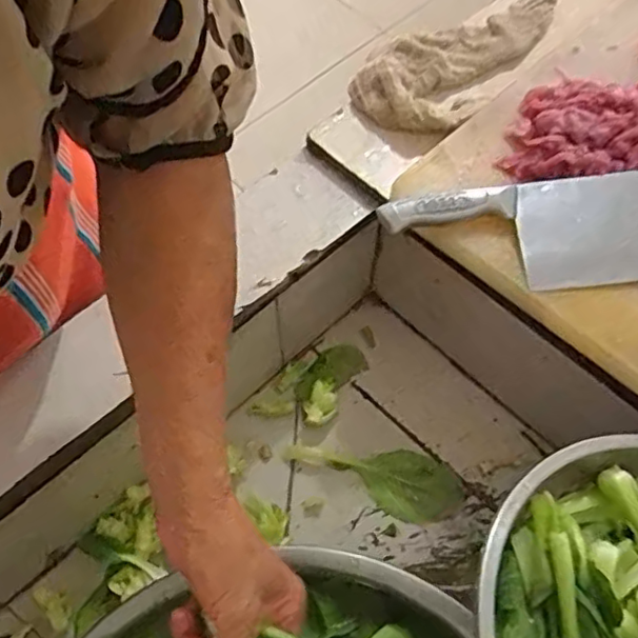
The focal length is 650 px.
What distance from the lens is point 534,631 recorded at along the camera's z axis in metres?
0.37

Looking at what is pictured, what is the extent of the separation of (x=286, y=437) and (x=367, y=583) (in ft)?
0.62

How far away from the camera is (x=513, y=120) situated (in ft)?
1.95

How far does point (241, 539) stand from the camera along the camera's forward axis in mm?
349

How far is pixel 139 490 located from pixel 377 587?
231 millimetres

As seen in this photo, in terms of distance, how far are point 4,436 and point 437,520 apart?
368 mm

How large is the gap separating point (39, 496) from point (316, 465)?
0.803 ft

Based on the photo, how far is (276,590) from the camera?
0.36 m

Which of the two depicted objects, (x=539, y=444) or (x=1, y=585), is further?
(x=539, y=444)

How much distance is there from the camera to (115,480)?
0.53 metres

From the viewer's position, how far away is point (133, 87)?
0.966 feet

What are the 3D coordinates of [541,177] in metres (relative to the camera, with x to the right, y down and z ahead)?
(0.176, -0.109, 0.553)

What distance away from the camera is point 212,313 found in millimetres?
358

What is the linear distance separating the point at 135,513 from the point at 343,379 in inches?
9.27

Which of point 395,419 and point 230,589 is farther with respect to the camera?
point 395,419

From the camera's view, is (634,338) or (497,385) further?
(497,385)

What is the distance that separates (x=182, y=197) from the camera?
1.133ft

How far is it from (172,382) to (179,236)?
0.257 ft

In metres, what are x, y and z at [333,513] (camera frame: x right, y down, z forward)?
(0.012, 0.177, 0.573)

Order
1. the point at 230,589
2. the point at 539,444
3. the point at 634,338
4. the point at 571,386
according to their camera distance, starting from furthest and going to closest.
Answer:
the point at 539,444 → the point at 571,386 → the point at 634,338 → the point at 230,589

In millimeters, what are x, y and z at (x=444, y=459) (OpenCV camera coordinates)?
(115, 132, 596)

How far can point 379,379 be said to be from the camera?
63.8 cm

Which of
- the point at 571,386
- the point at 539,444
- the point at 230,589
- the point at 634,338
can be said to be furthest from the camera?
the point at 539,444
